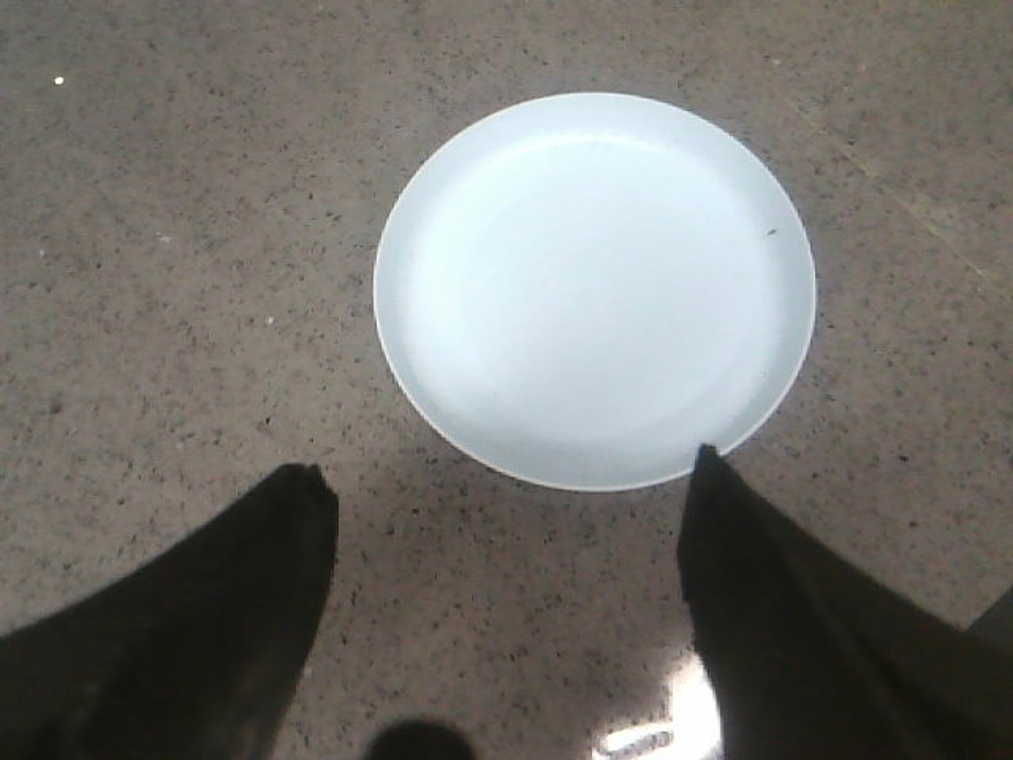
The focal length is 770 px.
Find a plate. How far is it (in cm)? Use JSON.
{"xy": [595, 277], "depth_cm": 34.4}
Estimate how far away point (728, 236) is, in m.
0.346
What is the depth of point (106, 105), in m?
0.397
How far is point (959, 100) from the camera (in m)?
0.371
